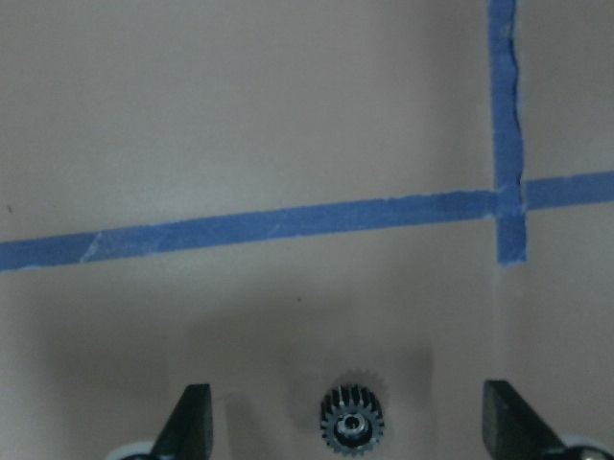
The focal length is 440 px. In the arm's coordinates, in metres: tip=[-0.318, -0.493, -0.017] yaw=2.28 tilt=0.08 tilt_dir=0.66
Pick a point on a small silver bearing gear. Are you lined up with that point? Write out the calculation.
Small silver bearing gear: pixel (350, 412)
Going straight down, the gripper lands at: (344, 390)
Gap right in the picture ≈ 0.001 m
Gap up in the picture ≈ 0.000 m
Picture right, in the arm's axes = (cos(yaw), sin(yaw)) = (cos(2.28), sin(2.28)) = (-0.651, 0.759)
Picture up, in the arm's axes = (-sin(yaw), cos(yaw)) = (-0.759, -0.651)
Move = gap right * picture right + gap up * picture up = 0.001 * (-0.651, 0.759) + 0.000 * (-0.759, -0.651) = (-0.001, 0.001) m
Target = tip + move = (-0.318, -0.493) + (-0.001, 0.001) = (-0.319, -0.492) m
Length of the move = sqrt((-0.001)^2 + 0.001^2) = 0.001 m
Lined up (within 0.02 m)? 0.001 < 0.02, so yes
